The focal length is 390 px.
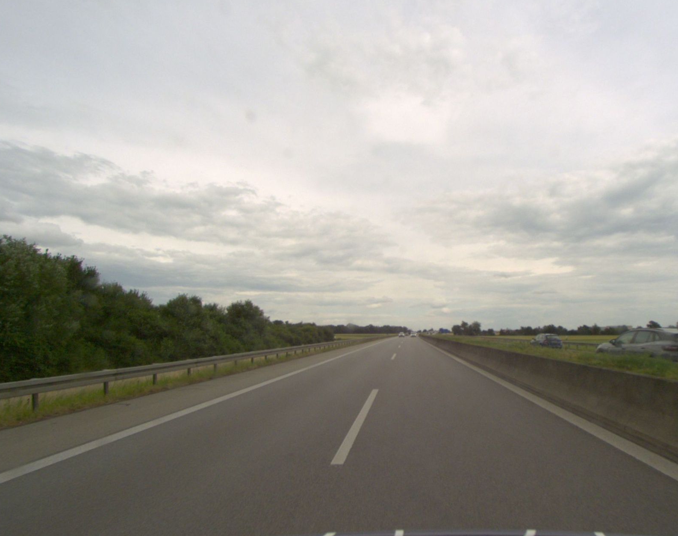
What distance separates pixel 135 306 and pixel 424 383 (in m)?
46.5

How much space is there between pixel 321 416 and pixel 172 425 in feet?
9.11

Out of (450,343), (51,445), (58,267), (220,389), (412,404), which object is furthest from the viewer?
(58,267)

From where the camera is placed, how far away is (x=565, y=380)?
717 centimetres

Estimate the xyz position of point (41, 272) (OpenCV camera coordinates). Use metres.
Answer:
(-20.97, 0.76, 32.24)

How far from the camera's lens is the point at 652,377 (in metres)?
5.50

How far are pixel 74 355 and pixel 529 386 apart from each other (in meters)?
36.1

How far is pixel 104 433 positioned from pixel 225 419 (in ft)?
6.51

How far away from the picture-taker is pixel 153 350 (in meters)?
45.2

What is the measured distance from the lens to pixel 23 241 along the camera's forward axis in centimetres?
3405

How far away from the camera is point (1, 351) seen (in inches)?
1126

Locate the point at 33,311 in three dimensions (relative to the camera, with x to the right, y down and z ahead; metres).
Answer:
(-20.89, 3.40, 30.88)

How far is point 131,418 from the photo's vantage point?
861 centimetres

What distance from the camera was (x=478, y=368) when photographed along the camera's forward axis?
14.9 m

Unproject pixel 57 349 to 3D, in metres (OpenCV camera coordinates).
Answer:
(-21.33, 6.66, 33.35)

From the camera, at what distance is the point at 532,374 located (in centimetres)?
916

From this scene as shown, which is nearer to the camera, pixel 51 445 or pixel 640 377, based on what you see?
pixel 640 377

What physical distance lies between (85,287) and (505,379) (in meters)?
42.5

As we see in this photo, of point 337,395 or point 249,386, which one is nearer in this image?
point 337,395

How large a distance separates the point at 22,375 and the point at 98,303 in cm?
1265

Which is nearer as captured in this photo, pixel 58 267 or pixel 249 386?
pixel 249 386

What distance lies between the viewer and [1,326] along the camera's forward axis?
95.1 ft

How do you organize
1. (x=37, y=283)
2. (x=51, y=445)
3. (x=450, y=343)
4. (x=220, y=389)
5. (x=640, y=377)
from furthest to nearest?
(x=37, y=283) > (x=450, y=343) > (x=220, y=389) > (x=51, y=445) > (x=640, y=377)
